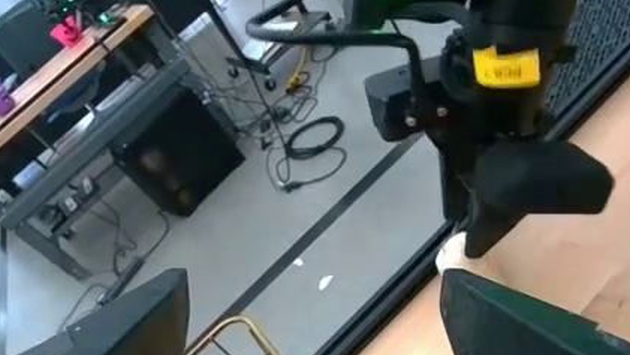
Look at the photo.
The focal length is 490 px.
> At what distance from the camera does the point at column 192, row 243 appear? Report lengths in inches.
Depth: 89.2 in.
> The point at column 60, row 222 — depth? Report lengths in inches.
About 100.7 in.
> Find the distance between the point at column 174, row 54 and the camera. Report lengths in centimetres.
I'd estimate 254.9 cm.
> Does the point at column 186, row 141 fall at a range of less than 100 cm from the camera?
No
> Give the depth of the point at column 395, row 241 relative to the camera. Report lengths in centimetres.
That's 164.9 cm.
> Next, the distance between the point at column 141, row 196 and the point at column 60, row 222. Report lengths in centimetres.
Just about 46.2 cm.
